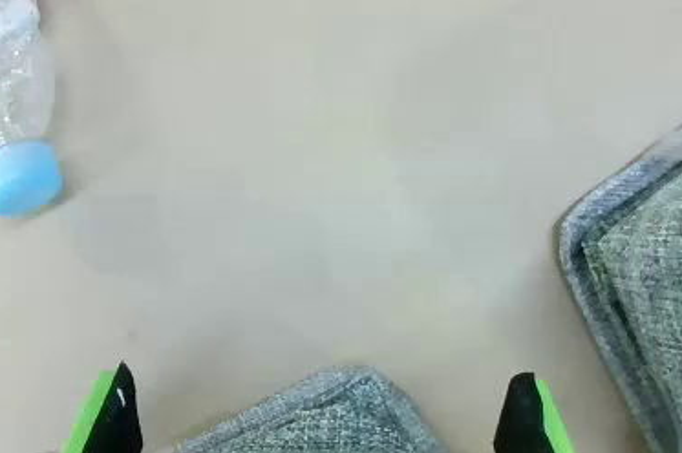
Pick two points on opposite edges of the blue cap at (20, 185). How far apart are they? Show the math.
True size ≈ 2.3 cm
Edge pixels: (7, 147), (29, 211)
Size in the image = sqrt((29 - 7)^2 + (211 - 147)^2) = 68 px
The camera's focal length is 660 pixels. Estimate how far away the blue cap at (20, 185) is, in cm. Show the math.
Depth = focal length * true size / size in the image = 660 * 2.3 / 68 = 22.3 cm
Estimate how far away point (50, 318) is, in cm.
22.2
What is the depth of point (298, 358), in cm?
21.5
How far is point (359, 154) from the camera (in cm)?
22.7
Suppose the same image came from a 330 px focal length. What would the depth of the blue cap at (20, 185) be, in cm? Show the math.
Depth = focal length * true size / size in the image = 330 * 2.3 / 68 = 11.2 cm
